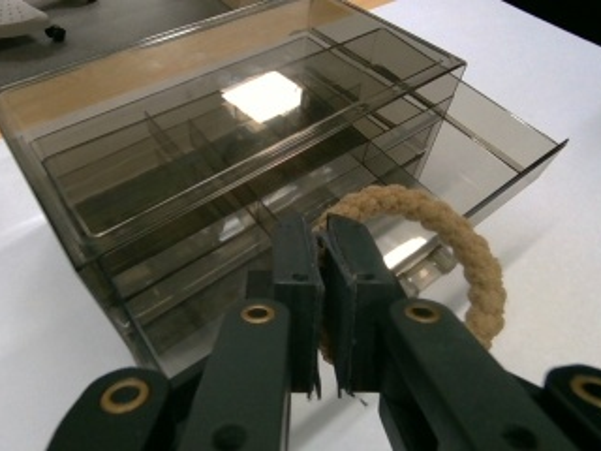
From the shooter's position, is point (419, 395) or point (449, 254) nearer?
point (419, 395)

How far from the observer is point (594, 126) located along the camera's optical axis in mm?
390

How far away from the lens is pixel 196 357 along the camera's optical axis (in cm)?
22.9

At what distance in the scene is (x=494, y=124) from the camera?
0.790 feet

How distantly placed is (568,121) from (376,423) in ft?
1.11

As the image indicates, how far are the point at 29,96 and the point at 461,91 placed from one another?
24.2cm

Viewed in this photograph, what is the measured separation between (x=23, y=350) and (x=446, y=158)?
28.8cm

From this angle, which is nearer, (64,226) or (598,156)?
(64,226)

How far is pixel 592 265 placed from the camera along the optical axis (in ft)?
0.96

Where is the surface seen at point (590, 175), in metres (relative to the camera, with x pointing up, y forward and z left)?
(0.041, 0.350, -0.238)

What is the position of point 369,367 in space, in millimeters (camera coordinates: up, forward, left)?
(-28, 82, -13)

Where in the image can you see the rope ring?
(457, 254)

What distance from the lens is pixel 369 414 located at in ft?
0.72

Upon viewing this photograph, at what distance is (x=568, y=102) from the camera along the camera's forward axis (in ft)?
1.35

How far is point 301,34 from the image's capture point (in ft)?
1.02

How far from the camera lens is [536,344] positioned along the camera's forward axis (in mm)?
254

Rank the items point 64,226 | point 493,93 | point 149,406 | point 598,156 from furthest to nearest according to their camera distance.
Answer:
point 493,93, point 598,156, point 64,226, point 149,406

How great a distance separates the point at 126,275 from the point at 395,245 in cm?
18.6
